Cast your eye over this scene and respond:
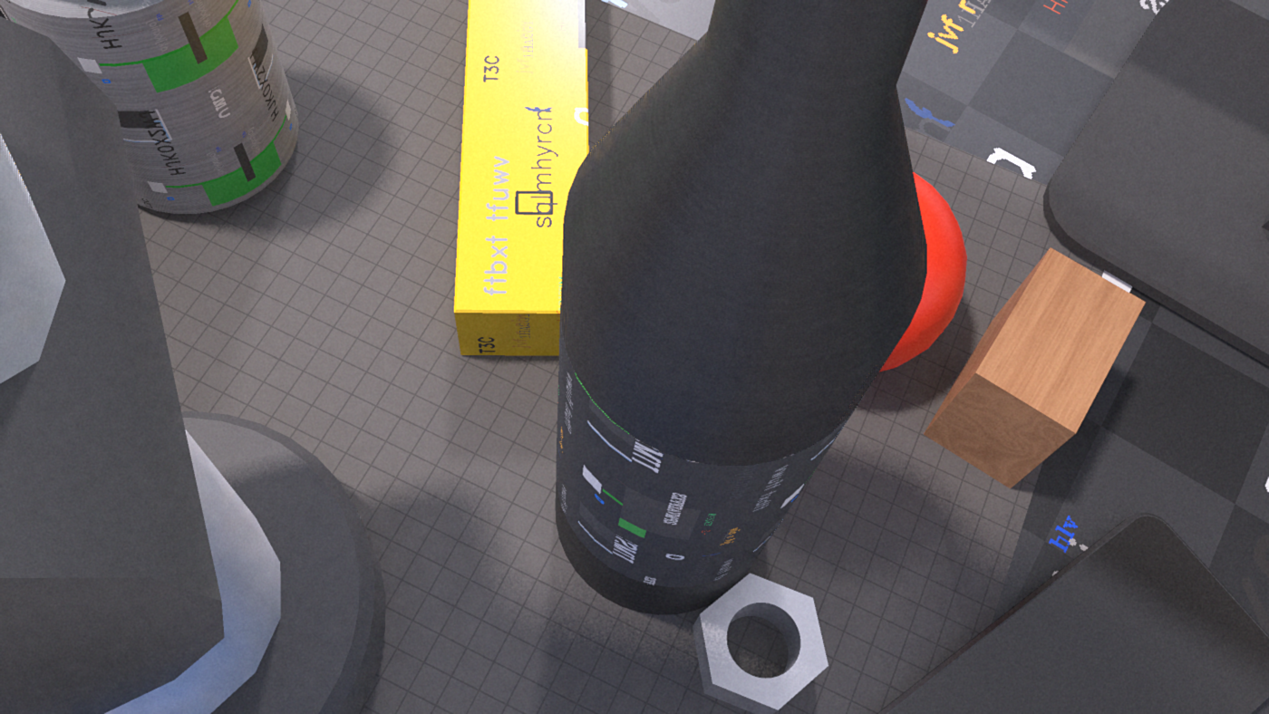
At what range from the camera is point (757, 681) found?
348 mm

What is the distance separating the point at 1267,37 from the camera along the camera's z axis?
1.647ft

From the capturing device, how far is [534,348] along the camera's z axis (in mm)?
409

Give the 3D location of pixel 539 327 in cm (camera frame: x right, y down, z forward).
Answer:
(-3.4, -1.1, 39.3)

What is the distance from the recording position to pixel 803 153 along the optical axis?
0.173 m

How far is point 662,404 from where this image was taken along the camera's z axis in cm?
22.0

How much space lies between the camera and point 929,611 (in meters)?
0.383

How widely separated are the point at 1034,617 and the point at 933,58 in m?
0.255

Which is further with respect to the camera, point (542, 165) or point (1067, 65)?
point (1067, 65)

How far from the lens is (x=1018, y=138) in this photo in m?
0.479

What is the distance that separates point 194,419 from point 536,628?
13.3 cm

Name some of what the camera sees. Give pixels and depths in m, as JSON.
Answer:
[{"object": "nut", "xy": [786, 618], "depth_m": 0.363}]

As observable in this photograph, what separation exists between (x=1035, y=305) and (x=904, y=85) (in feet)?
0.502

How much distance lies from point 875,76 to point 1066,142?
358mm

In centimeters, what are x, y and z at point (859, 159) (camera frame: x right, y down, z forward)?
(3.7, -3.2, 17.8)

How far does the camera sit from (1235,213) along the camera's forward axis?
0.457 meters

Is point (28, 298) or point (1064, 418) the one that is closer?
point (28, 298)

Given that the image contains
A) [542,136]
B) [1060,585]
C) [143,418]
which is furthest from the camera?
[542,136]
